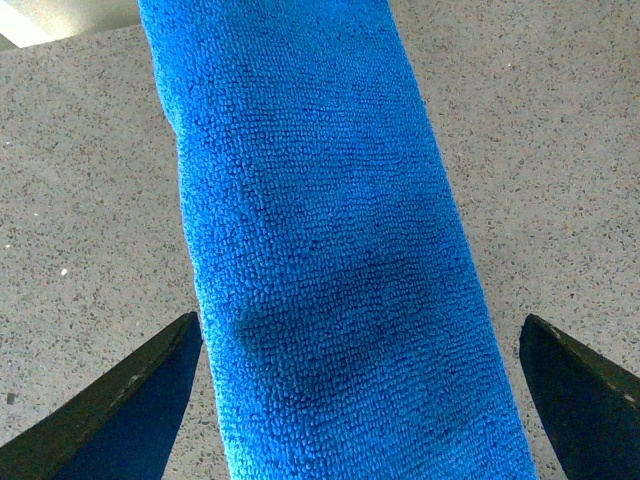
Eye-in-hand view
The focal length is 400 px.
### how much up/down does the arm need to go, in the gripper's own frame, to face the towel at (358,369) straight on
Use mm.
16 mm down.

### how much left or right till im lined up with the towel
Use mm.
2 mm right.

